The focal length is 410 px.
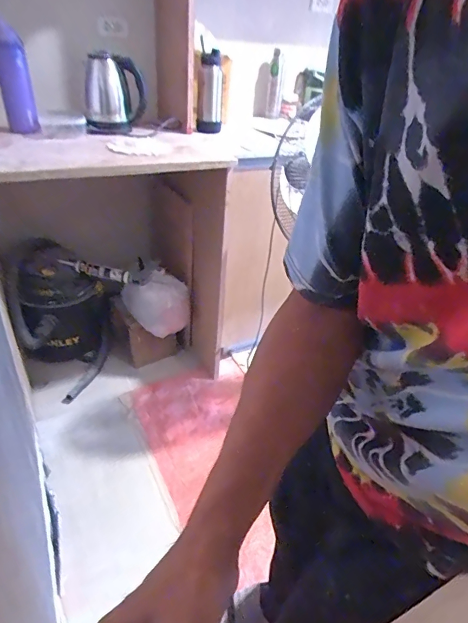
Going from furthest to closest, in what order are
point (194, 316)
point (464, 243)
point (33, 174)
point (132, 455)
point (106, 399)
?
point (194, 316) → point (106, 399) → point (132, 455) → point (33, 174) → point (464, 243)

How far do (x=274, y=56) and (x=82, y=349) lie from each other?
62.38 inches

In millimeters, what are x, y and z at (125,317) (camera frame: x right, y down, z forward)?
(-550, 32, 2079)

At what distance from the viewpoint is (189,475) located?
143.3cm

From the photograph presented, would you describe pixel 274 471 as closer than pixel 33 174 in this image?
Yes

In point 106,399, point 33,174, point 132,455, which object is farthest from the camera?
point 106,399

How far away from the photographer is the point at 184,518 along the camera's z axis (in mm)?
1295

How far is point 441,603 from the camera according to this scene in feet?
1.18

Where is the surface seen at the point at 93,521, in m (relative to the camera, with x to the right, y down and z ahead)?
(-0.460, 0.689, 1.348)

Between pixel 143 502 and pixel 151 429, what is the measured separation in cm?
27.5

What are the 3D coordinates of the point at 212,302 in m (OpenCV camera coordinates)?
(-0.100, -0.042, 1.925)

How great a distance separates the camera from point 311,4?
5.865ft

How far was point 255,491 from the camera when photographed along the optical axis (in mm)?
326

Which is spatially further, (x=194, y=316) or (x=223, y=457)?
(x=194, y=316)

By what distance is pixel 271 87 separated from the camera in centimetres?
189.9

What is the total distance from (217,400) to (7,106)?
1793mm

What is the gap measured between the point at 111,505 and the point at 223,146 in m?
1.48

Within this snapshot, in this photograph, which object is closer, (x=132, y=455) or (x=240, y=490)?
(x=240, y=490)

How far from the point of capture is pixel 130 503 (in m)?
1.43

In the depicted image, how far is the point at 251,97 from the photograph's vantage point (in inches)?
73.25

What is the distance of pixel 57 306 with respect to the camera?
1.81m

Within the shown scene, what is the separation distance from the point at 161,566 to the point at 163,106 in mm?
1806

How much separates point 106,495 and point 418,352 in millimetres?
1392
